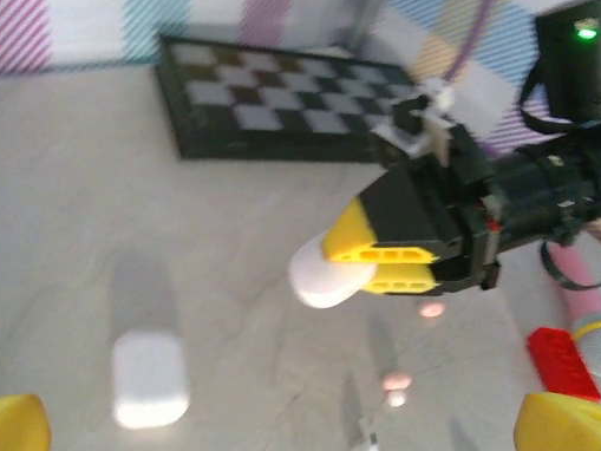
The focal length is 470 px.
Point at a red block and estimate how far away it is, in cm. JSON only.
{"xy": [563, 373], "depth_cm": 37.1}
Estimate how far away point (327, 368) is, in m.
0.337
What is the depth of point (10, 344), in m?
0.285
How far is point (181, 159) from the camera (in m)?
0.454
